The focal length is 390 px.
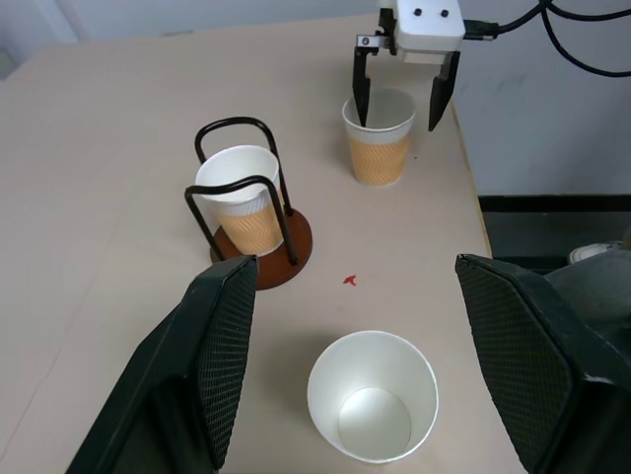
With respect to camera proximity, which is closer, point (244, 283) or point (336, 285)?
point (244, 283)

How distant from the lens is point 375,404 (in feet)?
0.99

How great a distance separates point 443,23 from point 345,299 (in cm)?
24.3

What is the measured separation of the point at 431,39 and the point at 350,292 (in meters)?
0.22

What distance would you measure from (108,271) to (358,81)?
0.32 m

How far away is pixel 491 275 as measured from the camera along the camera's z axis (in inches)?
3.27

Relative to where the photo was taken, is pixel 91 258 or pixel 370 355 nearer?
pixel 370 355

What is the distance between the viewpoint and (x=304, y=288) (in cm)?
37.8

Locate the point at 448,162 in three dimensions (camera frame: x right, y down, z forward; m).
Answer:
(0.156, -0.087, 0.455)

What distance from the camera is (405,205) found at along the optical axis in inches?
16.77

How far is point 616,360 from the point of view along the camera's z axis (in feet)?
0.20

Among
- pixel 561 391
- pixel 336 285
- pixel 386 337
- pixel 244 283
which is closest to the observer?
pixel 561 391

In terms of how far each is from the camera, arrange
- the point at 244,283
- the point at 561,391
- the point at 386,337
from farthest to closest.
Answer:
the point at 386,337
the point at 244,283
the point at 561,391

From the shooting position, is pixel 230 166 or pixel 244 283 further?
pixel 230 166

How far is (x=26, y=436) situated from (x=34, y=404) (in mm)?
27

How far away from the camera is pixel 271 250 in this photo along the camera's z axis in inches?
15.21

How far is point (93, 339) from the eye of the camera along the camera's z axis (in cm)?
36.9

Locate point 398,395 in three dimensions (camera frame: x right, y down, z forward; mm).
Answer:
(65, 123, 300)

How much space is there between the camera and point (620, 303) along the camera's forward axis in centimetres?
45.4

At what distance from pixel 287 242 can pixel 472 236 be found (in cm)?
18.8

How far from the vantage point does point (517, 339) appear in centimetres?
7.3

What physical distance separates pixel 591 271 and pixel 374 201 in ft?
0.97

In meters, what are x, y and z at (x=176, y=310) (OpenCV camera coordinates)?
(-0.026, 0.014, 0.072)
